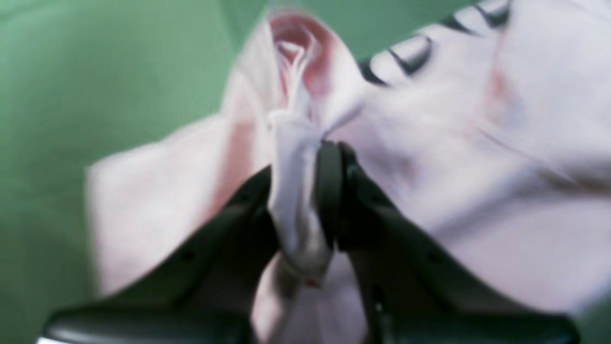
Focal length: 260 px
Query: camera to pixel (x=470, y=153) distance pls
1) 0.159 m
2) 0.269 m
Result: 1
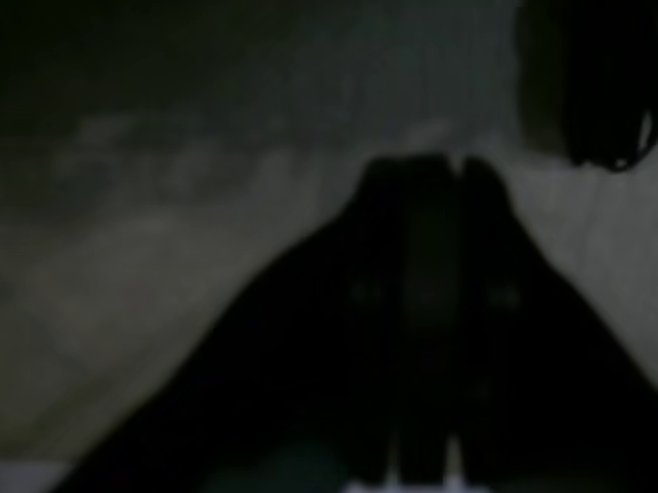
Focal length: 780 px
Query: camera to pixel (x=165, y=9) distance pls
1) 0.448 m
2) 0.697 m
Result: 2
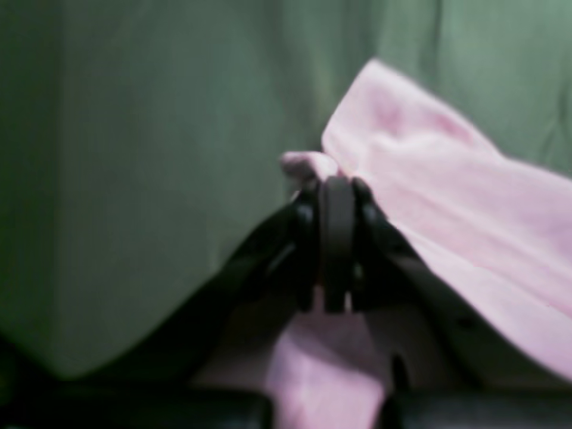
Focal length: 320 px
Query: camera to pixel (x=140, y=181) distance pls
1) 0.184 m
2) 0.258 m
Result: 1
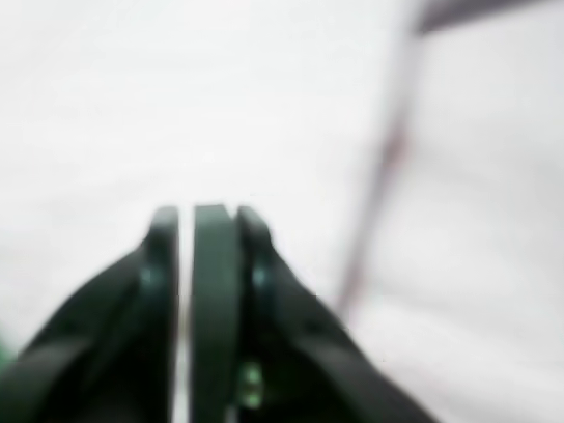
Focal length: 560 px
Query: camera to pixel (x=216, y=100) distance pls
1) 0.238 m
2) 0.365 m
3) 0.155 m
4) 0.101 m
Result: 3
